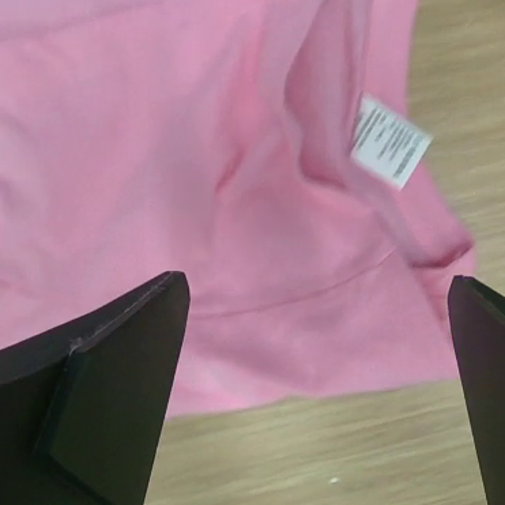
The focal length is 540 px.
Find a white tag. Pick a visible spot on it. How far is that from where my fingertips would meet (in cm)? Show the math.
Where the fingertips would meet: at (314, 290), depth ≈ 14.9 cm
White tag: at (391, 144), depth ≈ 26.7 cm
Ahead = object depth - fingertip depth = 26.7 - 14.9 = 11.8 cm
Right of the fingertips ≈ 3.6 cm
Down from the fingertips ≈ -5.8 cm
Total distance = sqrt(ahead^2 + right^2 + down^2) = sqrt(11.8^2 + 3.6^2 + (-5.8)^2) = 13.6 cm
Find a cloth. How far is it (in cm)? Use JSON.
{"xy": [129, 79], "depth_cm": 26.2}
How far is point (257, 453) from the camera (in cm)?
28.1
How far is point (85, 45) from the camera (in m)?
0.26
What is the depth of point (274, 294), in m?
0.28
